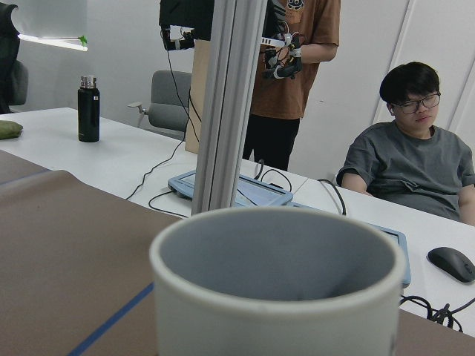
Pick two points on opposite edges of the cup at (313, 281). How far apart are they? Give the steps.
Physical span ≈ 7.4 cm
Edges: (154, 281), (401, 281)
Apparent span = 401 − 154 = 247 px
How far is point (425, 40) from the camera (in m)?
1.970
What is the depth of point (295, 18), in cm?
145.9
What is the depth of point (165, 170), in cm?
108.0
